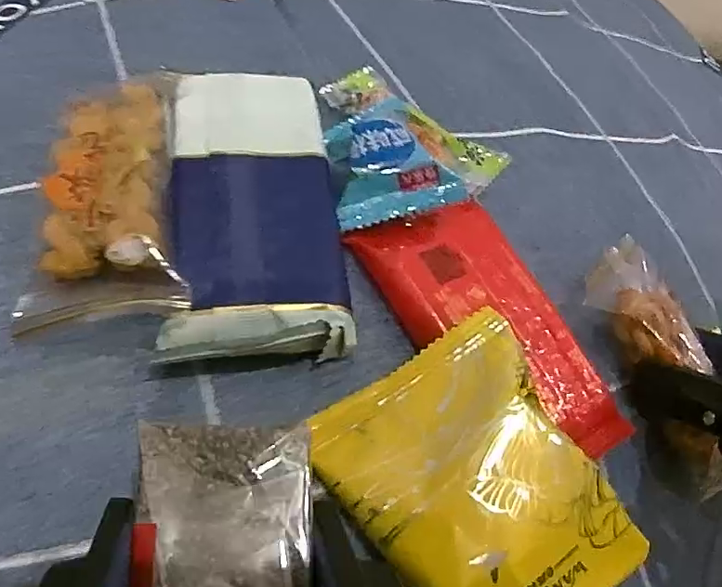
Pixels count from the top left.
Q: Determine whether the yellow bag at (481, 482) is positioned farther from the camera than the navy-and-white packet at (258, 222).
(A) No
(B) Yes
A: A
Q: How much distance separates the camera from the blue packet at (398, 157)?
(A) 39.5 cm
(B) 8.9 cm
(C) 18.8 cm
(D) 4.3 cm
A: C
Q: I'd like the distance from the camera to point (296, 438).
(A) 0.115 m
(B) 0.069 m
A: A
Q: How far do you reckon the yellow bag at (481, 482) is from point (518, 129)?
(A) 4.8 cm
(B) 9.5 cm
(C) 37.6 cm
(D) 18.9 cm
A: D
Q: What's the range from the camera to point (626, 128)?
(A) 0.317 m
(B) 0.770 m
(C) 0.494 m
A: A
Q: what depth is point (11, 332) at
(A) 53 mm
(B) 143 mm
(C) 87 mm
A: B
